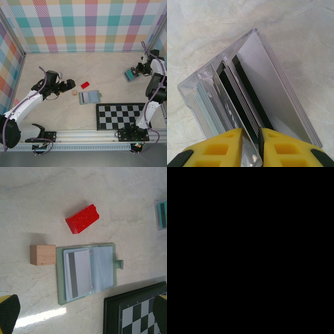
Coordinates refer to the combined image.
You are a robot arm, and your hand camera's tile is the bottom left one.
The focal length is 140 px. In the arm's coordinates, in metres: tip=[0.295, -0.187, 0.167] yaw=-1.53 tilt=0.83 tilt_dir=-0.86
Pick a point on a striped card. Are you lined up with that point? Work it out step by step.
Striped card: pixel (78, 274)
Going straight down, the gripper lands at: (21, 276)
Offset right in the image: about 0.100 m
Offset up in the image: about -0.006 m
Image right, in the arm's axes = (cos(yaw), sin(yaw)) = (cos(-1.53), sin(-1.53)) = (0.041, -0.999)
Image up, in the arm's axes = (-sin(yaw), cos(yaw)) = (0.999, 0.041)
Move = offset right * image right + offset up * image up = 0.100 * (0.041, -0.999) + (-0.006) * (0.999, 0.041) = (-0.002, -0.100) m
New position = tip + move = (0.295, -0.187) + (-0.002, -0.100) = (0.293, -0.287) m
Distance to move = sqrt((-0.002)^2 + (-0.100)^2) = 0.100 m
Lined up (within 0.02 m)? 0.100 >= 0.02, so no
